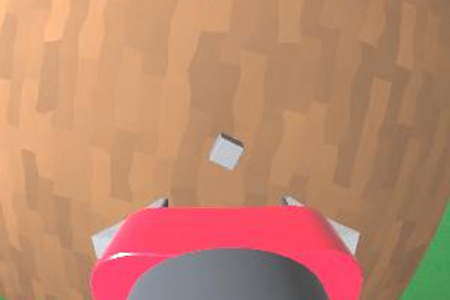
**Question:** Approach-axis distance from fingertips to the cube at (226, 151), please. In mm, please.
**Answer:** 91 millimetres

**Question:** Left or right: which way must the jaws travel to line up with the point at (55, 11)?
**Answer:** Left

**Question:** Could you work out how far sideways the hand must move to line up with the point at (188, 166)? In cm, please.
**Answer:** Left 4 centimetres

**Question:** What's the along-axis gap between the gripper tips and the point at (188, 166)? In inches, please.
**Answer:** 5 inches

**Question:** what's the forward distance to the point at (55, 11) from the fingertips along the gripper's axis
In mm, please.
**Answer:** 108 millimetres

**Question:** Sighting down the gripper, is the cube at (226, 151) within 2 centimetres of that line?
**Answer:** Yes

